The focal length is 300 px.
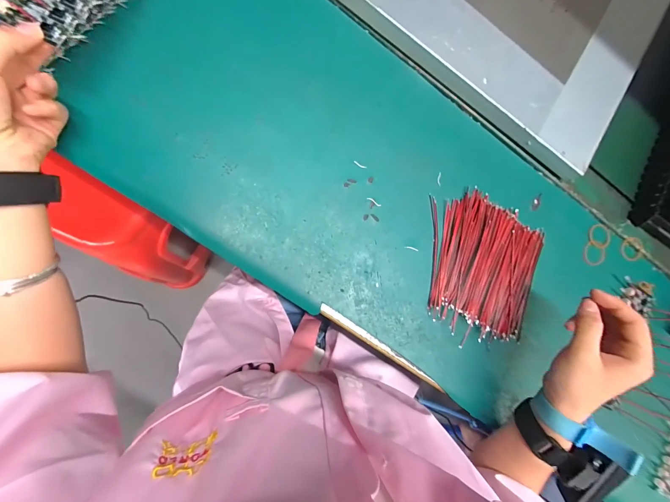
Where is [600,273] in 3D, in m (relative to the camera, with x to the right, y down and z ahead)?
(0.363, 0.031, 0.416)

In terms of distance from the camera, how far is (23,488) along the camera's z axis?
0.163m

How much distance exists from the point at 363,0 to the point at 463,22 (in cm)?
11.6

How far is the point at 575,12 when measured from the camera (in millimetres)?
371

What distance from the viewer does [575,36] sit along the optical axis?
37.0 centimetres

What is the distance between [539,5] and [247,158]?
1.298 ft

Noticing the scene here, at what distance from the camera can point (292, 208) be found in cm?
33.4

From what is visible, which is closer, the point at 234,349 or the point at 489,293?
the point at 489,293

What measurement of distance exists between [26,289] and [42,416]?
0.319ft

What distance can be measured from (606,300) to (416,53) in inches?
12.71

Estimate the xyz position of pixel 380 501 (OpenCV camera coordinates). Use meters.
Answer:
(0.030, 0.162, 0.196)

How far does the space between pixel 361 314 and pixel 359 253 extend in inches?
2.71

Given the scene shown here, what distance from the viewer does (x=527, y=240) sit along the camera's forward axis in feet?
1.226

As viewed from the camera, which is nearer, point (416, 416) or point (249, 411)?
point (249, 411)

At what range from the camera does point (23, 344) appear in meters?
0.239

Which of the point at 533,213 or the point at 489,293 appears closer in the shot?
the point at 489,293

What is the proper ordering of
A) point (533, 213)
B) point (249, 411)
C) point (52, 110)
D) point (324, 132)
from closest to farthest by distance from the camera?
point (249, 411) → point (52, 110) → point (324, 132) → point (533, 213)

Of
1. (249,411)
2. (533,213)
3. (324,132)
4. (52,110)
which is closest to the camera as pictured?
(249,411)

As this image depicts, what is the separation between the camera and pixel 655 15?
0.397 meters

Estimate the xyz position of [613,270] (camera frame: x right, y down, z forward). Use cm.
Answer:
(38.3, 2.6, 41.8)

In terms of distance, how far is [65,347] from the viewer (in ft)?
0.877

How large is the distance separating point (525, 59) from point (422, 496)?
44.8cm

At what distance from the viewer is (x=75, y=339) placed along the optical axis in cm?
27.6
